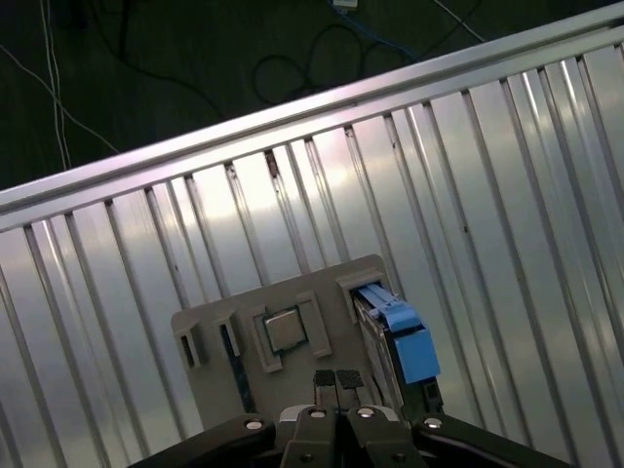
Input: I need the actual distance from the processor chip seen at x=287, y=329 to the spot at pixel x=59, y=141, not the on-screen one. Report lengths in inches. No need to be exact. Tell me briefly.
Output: I'd say 47 in.
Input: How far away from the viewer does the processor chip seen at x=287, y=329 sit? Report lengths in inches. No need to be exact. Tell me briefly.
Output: Approximately 14 in.
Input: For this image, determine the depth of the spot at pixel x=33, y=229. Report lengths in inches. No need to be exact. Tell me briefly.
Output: About 14 in from the camera.
